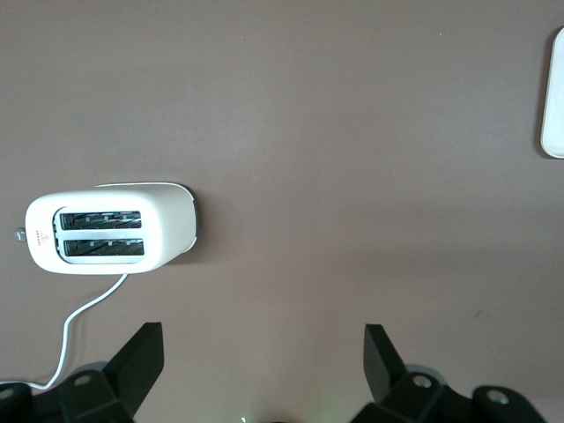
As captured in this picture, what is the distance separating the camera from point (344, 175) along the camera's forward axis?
628 mm

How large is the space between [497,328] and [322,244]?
14.56 inches

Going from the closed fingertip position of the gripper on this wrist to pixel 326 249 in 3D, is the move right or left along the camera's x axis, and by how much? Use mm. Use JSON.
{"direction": "right", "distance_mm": 89}

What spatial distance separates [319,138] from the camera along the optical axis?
2.040 ft

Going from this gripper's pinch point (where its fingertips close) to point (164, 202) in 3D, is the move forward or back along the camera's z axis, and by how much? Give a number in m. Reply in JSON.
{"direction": "forward", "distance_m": 0.389}

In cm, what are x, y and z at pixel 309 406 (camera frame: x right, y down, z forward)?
(5.1, 39.3, 69.7)

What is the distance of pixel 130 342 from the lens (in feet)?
0.429

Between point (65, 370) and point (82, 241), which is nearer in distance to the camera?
point (82, 241)

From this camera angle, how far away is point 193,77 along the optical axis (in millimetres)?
623

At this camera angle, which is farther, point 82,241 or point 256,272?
point 256,272

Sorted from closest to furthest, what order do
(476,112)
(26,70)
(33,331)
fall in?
(476,112) → (26,70) → (33,331)

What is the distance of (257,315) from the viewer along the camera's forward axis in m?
0.678

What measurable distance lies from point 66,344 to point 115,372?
0.756m

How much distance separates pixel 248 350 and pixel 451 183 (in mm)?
506

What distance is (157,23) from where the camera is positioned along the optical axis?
2.013ft

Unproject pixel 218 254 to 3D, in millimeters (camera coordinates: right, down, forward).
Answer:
(-130, 76, 667)

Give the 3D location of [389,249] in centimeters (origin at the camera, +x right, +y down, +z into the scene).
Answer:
(19.7, 6.5, 64.0)

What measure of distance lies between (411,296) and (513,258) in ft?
0.643

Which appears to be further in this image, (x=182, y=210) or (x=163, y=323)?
(x=163, y=323)

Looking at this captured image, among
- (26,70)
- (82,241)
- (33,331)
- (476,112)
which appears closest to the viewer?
(82,241)

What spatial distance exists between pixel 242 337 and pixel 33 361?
46.3cm

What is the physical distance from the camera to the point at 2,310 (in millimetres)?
719

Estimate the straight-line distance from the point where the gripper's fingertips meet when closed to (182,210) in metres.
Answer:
0.473

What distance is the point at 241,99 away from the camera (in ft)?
2.040

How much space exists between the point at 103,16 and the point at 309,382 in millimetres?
802

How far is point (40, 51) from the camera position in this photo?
0.636 meters

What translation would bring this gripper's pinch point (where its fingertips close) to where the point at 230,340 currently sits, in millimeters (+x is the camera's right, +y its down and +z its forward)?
(-100, 192, 526)
